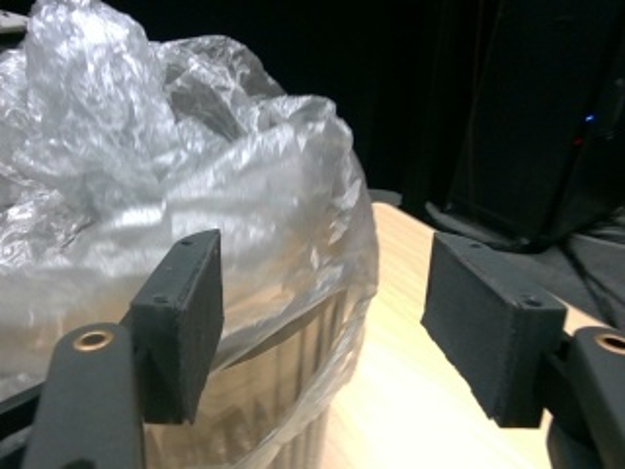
the point at (512, 100) to the point at (624, 75) straight line (m) = 0.33
the point at (510, 34) observed depth (m) = 1.53
the point at (532, 131) distance from the point at (510, 34) (m) = 0.36
the point at (610, 188) distance from the point at (499, 432) (m) = 1.90
the point at (512, 100) distance from viewpoint (m) = 1.62
